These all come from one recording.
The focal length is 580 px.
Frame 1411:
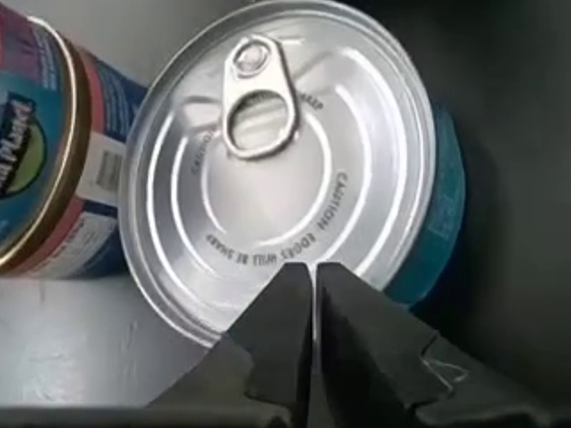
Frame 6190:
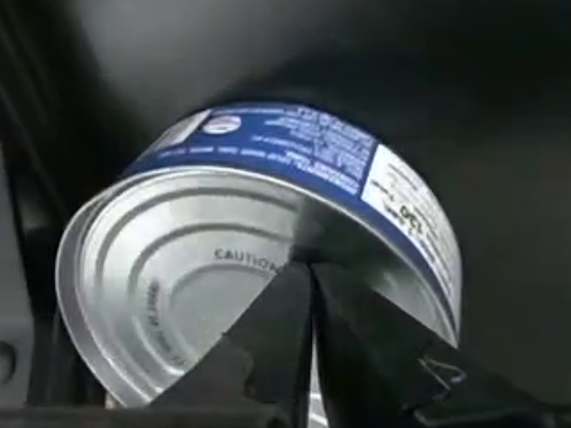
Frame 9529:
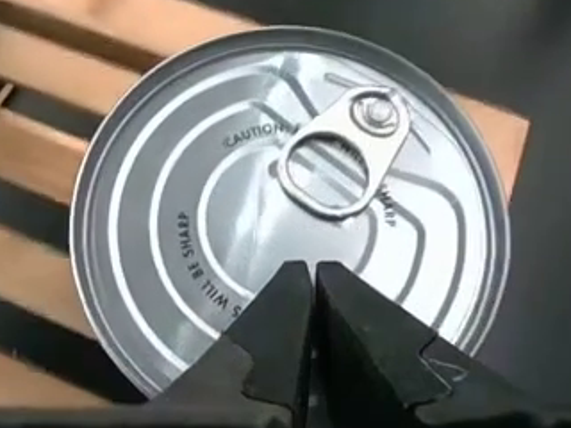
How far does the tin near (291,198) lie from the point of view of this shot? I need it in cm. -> The tin near (291,198) appears at a camera distance of 11.6 centimeters.
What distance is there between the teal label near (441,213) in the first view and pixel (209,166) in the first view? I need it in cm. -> The direct distance between the teal label near (441,213) in the first view and pixel (209,166) in the first view works out to 5.6 centimeters.
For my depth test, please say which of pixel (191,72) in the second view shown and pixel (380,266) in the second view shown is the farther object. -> Checking pixel (191,72) in the second view shown against pixel (380,266) in the second view shown, the farther from the camera turns out to be pixel (191,72) in the second view shown.
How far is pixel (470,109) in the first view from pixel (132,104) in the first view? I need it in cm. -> A string stretched from pixel (470,109) in the first view to pixel (132,104) in the first view would measure 10.4 centimeters.
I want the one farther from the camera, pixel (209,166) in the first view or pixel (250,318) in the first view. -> Between pixel (209,166) in the first view and pixel (250,318) in the first view, the more distant from the lens is pixel (209,166) in the first view.
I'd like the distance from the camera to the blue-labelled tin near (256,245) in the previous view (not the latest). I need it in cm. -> The blue-labelled tin near (256,245) in the previous view (not the latest) appears at a camera distance of 10.5 centimeters.
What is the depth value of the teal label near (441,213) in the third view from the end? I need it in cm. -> Along the camera's viewing axis, the teal label near (441,213) in the third view from the end is 12.3 centimeters out.
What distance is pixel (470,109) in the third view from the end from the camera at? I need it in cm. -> In camera coordinates, pixel (470,109) in the third view from the end has a depth of 14.7 centimeters.
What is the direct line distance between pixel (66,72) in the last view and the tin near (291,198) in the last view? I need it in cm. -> Straight-line distance, pixel (66,72) in the last view to the tin near (291,198) in the last view: 8.0 centimeters.
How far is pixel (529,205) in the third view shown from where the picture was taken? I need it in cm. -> Measured from the camera, pixel (529,205) in the third view shown is 33.3 centimeters away.
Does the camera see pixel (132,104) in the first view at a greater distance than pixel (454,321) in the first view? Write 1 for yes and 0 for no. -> 1
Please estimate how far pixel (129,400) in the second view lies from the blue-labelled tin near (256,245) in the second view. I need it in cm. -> The real-world distance between pixel (129,400) in the second view and the blue-labelled tin near (256,245) in the second view is approximately 5.5 centimeters.
